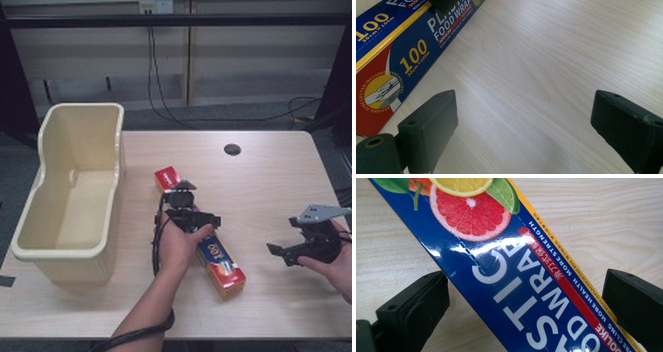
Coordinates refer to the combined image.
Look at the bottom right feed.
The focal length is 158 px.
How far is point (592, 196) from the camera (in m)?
0.163
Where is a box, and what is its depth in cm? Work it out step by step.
Position in the image: (508, 268)
Edges: (464, 298), (549, 229)
Size in the image = sqrt((549 - 464)^2 + (298 - 229)^2) = 109 px
Real size: about 4.5 cm
Depth = focal length * real size / size in the image = 158 * 4.5 / 109 = 6.5 cm
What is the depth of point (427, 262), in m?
0.105
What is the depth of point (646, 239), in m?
0.178
